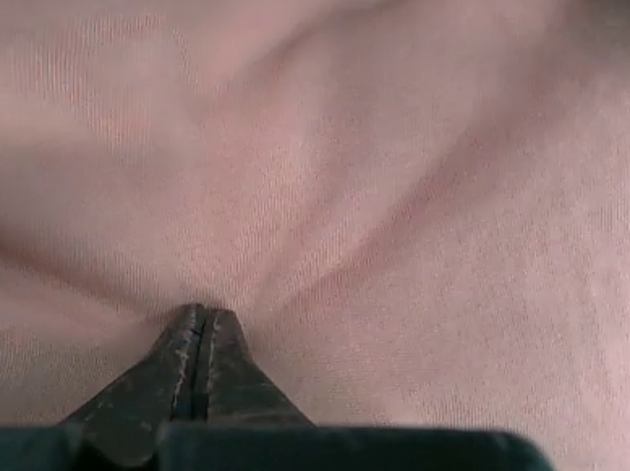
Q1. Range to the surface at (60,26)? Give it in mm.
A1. 127

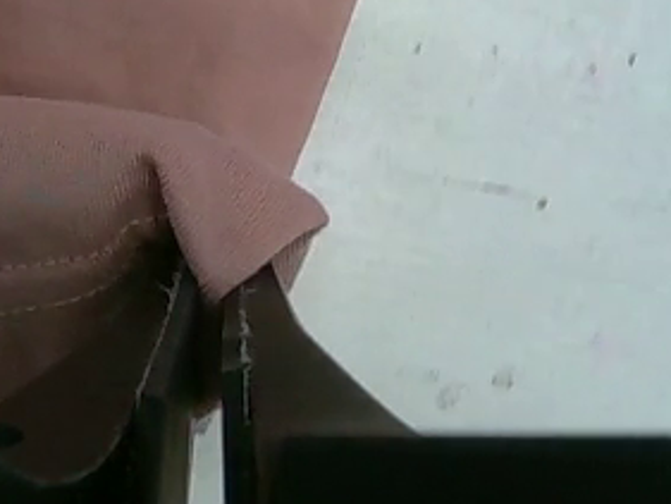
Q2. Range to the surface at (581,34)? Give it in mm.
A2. 225

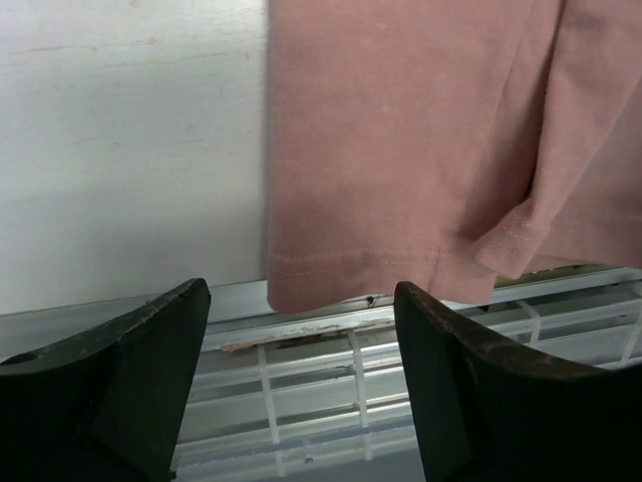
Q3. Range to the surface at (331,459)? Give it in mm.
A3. 238

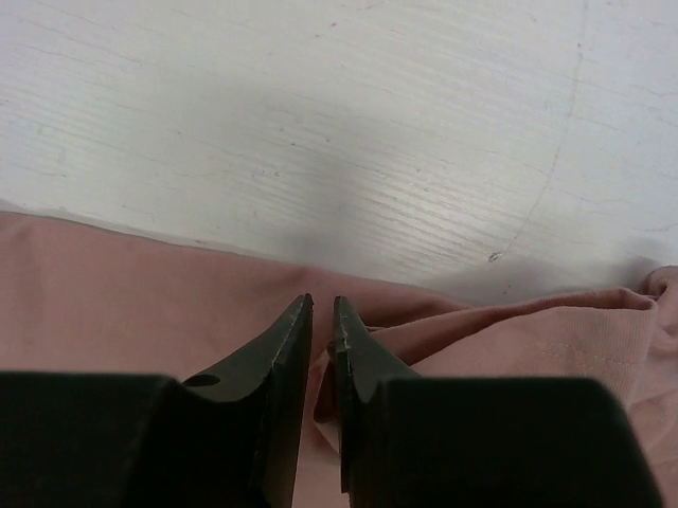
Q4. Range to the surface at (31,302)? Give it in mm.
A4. 171

